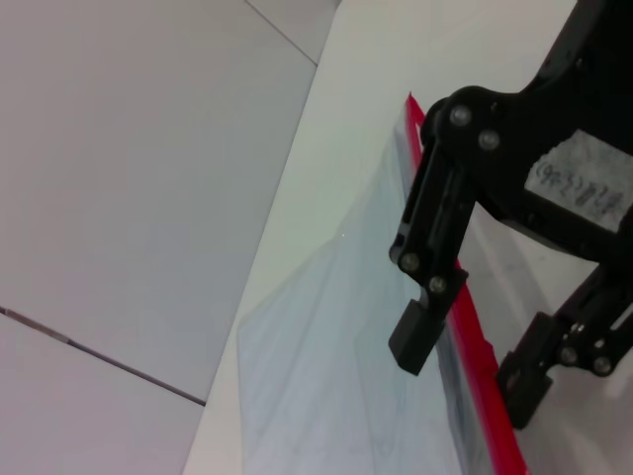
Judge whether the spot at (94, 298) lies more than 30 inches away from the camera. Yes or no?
no
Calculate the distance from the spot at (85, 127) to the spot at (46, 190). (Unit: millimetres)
49 millimetres
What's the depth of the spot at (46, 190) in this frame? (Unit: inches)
13.6 inches
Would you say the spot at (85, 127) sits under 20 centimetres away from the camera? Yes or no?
no
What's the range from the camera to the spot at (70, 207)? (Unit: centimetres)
35.4 centimetres
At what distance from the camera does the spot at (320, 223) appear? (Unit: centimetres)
42.4 centimetres
